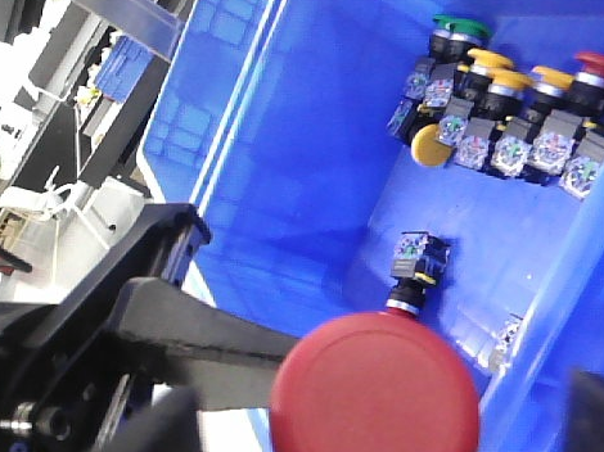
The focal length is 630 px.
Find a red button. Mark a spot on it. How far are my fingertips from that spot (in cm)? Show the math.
Where the fingertips would meet: pixel (386, 427), depth ≈ 11.7 cm
Red button: pixel (375, 406), depth ≈ 11.1 cm
Ahead = object depth − fingertip depth = 11.1 − 11.7 = -0.6 cm
Right of the fingertips ≈ -0.2 cm
Down from the fingertips ≈ -0.5 cm
Total distance = √(ahead² + right² + down²) = √((-0.6)² + (-0.2)² + (-0.5)²) = 0.8 cm
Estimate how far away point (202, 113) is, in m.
0.923
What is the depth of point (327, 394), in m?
0.112
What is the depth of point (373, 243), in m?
0.612
